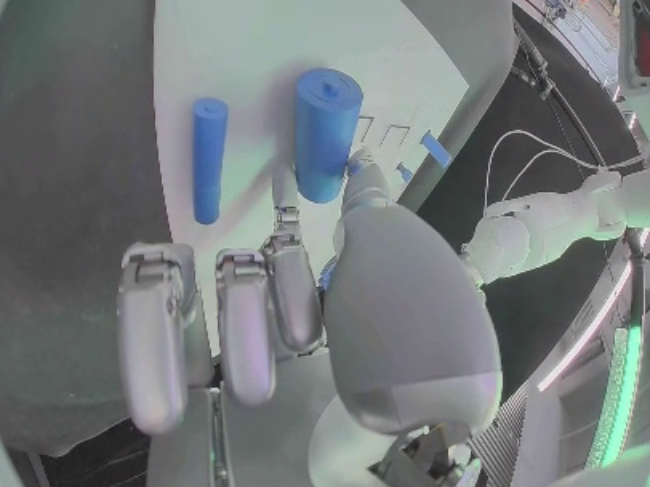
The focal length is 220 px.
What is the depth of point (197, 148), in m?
0.076
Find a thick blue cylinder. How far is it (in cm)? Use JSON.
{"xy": [210, 114], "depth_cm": 7.1}
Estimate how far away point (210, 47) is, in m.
0.064
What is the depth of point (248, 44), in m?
0.074
